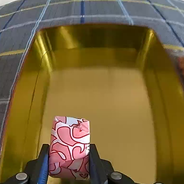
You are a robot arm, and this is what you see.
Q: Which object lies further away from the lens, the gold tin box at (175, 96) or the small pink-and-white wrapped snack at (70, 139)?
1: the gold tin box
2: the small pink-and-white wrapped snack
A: 1
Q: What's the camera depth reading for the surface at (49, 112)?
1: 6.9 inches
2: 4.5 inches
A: 1
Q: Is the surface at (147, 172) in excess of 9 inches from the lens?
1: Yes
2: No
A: 2
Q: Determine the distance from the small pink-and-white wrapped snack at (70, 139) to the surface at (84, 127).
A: 0.6 inches
